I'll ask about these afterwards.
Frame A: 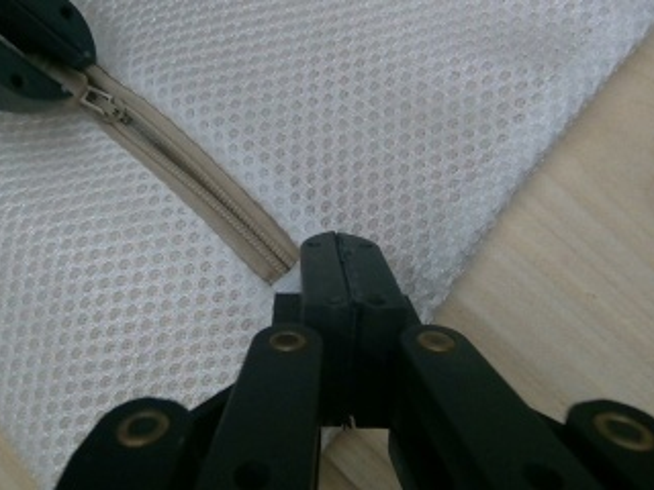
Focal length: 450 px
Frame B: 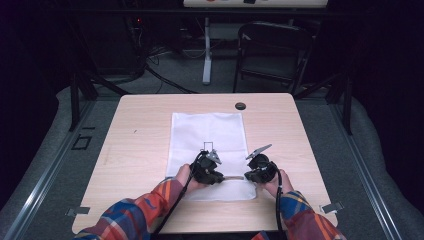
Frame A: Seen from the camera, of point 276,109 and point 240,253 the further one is point 276,109.
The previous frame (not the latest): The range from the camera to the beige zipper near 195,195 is 10.3 cm.
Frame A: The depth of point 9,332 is 9.7 cm.
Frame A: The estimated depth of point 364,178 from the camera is 10.4 cm.
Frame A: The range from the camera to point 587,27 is 12.6 cm.
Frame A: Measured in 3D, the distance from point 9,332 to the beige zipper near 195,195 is 5.3 cm.
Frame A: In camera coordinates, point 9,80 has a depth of 10.0 cm.
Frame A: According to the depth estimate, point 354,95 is 12.5 cm from the camera.
